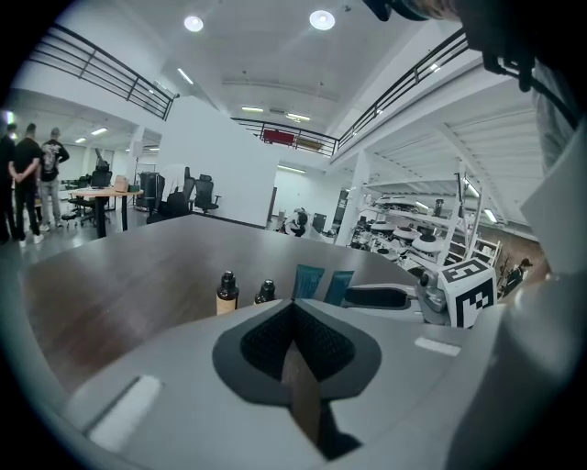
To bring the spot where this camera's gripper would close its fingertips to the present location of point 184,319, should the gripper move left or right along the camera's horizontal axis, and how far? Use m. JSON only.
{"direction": "left", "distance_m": 0.161}

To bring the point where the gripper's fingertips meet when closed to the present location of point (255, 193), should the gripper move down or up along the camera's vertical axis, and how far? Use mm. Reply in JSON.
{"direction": "up", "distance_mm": 1099}

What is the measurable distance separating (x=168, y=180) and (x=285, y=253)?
2110 mm

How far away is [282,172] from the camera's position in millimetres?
5504

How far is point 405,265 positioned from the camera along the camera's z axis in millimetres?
1601

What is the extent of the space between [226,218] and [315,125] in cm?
740.7

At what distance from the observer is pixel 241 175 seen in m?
3.363

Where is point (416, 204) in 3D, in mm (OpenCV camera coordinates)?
(1715, -392, 1507)

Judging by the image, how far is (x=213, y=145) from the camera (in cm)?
303.5

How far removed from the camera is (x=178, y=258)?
0.924 ft

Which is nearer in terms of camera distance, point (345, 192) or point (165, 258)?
point (165, 258)

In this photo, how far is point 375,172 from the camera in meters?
4.012

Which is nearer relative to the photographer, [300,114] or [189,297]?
[189,297]

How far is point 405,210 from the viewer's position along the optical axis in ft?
5.144

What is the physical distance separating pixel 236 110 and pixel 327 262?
9.259m

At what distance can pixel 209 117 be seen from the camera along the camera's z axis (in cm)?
279.2

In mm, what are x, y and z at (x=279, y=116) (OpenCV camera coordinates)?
(-703, -6502, 6372)

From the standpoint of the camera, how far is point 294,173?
218.30 inches

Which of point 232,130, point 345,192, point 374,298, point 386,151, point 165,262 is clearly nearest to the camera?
point 374,298

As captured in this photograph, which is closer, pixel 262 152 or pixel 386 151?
pixel 386 151

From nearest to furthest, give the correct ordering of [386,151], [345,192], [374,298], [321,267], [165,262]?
[374,298]
[165,262]
[321,267]
[386,151]
[345,192]

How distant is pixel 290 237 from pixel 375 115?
3.585 meters

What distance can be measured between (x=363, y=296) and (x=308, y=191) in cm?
594.7

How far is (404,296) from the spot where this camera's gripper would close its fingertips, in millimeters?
165

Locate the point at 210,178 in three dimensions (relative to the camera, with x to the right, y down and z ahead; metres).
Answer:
(-2.124, -1.417, 3.187)

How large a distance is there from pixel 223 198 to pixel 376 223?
3.571 m

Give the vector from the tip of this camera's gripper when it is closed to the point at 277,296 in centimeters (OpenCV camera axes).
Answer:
(-3.7, 7.3, 14.8)
